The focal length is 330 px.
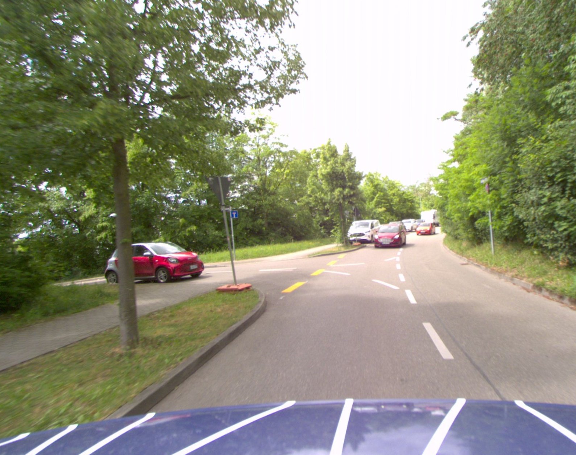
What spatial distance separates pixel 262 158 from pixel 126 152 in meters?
25.7

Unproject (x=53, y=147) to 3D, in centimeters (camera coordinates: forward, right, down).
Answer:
(395, -232, -82)

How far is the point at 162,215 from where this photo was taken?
1118 inches

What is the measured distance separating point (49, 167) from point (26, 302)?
15.9 feet

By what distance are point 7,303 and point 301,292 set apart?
5.88m

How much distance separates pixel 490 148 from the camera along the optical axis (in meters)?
9.02

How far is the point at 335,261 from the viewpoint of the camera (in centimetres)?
1607

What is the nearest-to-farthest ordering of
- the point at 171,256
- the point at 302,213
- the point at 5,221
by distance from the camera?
the point at 5,221 < the point at 171,256 < the point at 302,213

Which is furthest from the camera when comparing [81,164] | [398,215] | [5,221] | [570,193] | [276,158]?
[398,215]

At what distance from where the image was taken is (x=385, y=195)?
5964 centimetres

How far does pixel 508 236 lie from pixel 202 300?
29.0 ft

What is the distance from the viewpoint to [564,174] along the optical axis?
19.2 feet

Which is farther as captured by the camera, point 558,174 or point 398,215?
point 398,215

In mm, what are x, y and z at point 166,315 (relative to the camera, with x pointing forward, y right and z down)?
(7367, -2376, 1810)

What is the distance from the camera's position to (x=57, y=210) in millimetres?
24744

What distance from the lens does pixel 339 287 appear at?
938 centimetres

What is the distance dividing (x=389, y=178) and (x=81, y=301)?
54.2 m

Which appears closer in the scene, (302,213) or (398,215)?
(302,213)

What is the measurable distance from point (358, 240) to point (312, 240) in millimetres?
5705

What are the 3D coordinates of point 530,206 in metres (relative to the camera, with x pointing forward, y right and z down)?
(6.65, 5.56, -0.49)

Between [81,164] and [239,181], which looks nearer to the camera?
[81,164]

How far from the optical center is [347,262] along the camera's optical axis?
1542 centimetres

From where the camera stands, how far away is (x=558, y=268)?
632cm
